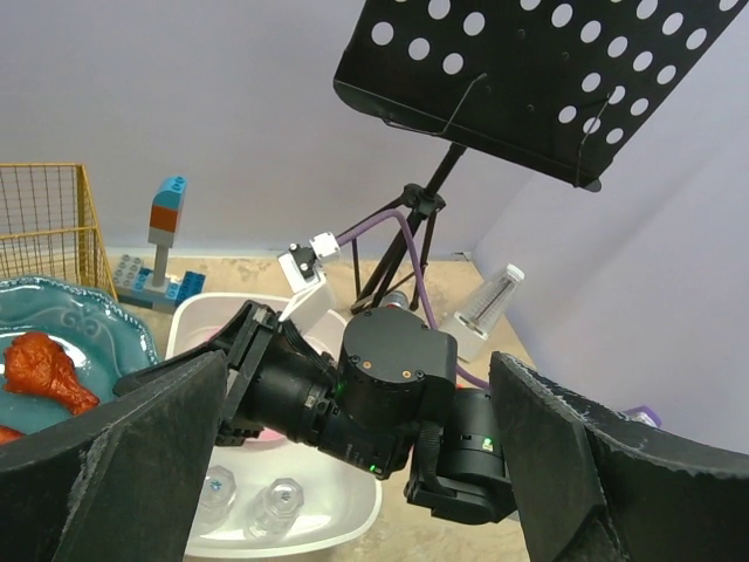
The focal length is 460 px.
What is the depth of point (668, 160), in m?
0.79
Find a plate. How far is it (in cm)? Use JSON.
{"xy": [108, 344], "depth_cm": 52.6}
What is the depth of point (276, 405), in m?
0.30
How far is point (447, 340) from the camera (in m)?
0.27
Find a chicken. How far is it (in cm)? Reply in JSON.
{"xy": [40, 369], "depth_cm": 48.9}
